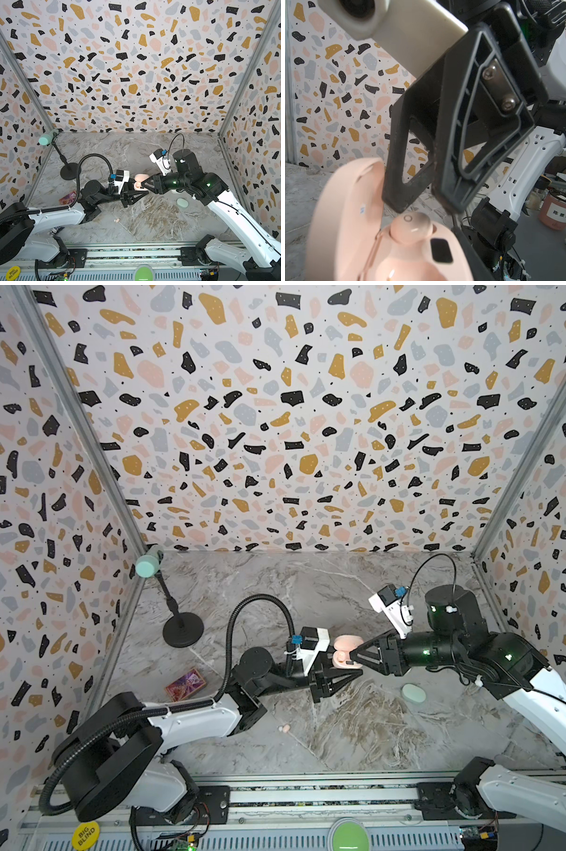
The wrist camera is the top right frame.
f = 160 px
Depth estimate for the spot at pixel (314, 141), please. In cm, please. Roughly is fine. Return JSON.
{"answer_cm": 68}
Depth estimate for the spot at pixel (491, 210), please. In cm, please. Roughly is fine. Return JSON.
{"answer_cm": 34}
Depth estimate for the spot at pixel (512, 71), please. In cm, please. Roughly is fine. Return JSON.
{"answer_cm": 11}
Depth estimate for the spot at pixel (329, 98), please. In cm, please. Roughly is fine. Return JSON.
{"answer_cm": 64}
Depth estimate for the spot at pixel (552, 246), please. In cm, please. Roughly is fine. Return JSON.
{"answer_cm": 49}
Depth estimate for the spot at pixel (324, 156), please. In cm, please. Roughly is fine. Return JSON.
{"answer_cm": 69}
